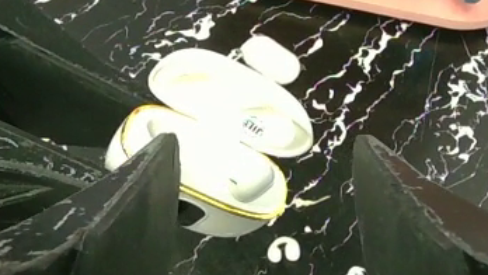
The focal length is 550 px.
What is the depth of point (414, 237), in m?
0.086
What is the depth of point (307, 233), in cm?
49.5
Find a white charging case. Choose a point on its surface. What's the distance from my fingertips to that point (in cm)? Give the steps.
Where the fingertips would meet: pixel (261, 147), depth ≈ 14.9 cm
White charging case: pixel (229, 115), depth ≈ 16.4 cm
Forward = object depth − fingertip depth = 16.4 − 14.9 = 1.5 cm
Right of the fingertips ≈ -1.0 cm
Down from the fingertips ≈ -0.8 cm
Distance = √(forward² + right² + down²) = √(1.5² + (-1.0)² + (-0.8)²) = 2.0 cm
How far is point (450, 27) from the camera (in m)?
0.622
